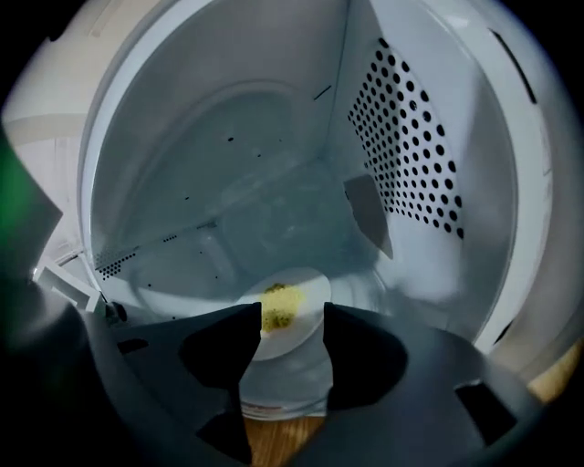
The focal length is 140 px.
- Camera distance of the spot at (268,140)? Use a full sentence.
- The camera sees the spot at (268,140) at a depth of 12.4 cm.
- Distance from the spot at (268,140) to the spot at (234,186)? Use a full sentence.
- Between the spot at (234,186) and the spot at (268,140), the distance is 10.5 cm.
- How much distance separates the camera from the spot at (234,186)? Use a full sentence.
- The distance from the camera to the spot at (234,186) is 20.2 cm.
- Between the spot at (178,312) and the spot at (403,223), which is at greater depth? Use a full sentence.
- Comparing the spot at (178,312) with the spot at (403,223), the object at greater depth is the spot at (178,312).
- Tell me if the spot at (358,244) is farther away than the spot at (224,150). Write 1 for yes and 0 for no.
- 1
- Distance from the spot at (403,223) to the spot at (224,150)? Use a full sentence.
- Between the spot at (224,150) and the spot at (403,223), the distance is 15.5 cm.
- Would you say the spot at (259,226) sits under 20 cm away from the camera? Write 1 for yes and 0 for no.
- 0
- How far are the spot at (259,226) and the spot at (178,312) from each other? Use a full sentence.
- The distance of the spot at (259,226) from the spot at (178,312) is about 21.9 cm.
